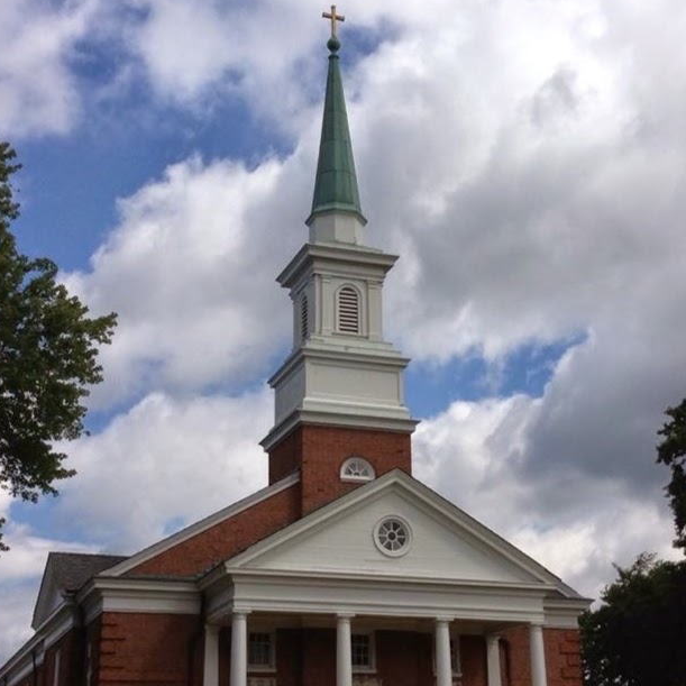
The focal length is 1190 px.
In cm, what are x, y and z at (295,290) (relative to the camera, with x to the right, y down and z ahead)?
(-147, -164, 3706)

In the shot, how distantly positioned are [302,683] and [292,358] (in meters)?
9.87

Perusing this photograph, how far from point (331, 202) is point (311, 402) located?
7.22m

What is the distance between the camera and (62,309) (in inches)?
830

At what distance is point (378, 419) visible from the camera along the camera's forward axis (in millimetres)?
34092

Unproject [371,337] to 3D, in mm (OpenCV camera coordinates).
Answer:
(846, -167, 35744)

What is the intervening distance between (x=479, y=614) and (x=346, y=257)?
11803 mm

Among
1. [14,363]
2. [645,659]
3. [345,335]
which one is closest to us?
[14,363]

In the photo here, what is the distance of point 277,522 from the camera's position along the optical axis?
3239cm

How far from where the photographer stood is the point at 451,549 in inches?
1190

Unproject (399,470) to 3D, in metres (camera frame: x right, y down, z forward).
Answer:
(1.44, 3.29, 30.41)

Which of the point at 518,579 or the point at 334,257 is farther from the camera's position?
the point at 334,257

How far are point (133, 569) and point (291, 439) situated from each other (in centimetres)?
643

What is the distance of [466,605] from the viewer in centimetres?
2952

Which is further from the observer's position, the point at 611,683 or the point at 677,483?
the point at 611,683

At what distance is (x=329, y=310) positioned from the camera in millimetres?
35626

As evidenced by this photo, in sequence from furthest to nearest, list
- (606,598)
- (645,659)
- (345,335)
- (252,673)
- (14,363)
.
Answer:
1. (606,598)
2. (645,659)
3. (345,335)
4. (252,673)
5. (14,363)

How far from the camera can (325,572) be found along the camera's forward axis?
28524mm

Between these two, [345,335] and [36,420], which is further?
[345,335]

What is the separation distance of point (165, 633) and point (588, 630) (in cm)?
3053

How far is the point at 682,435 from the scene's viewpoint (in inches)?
1506

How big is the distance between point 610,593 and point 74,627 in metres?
27.5

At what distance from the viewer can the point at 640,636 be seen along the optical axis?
138 ft
